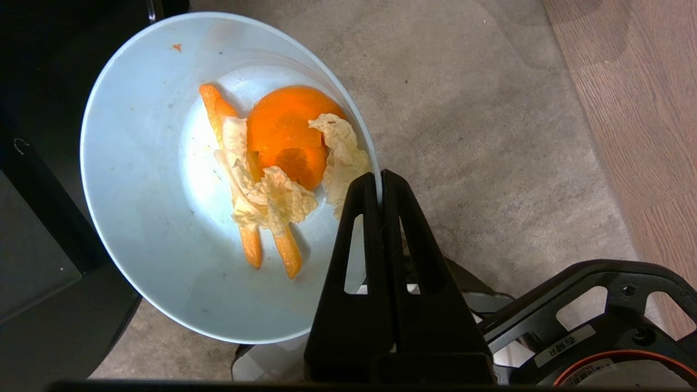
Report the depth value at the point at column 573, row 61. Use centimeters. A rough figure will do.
65
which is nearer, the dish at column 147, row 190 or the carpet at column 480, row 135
dish
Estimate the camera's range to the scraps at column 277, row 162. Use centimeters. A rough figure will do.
15
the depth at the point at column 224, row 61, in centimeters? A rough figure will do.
15
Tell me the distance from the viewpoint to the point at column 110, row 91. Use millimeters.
143
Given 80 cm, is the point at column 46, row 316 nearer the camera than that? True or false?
true
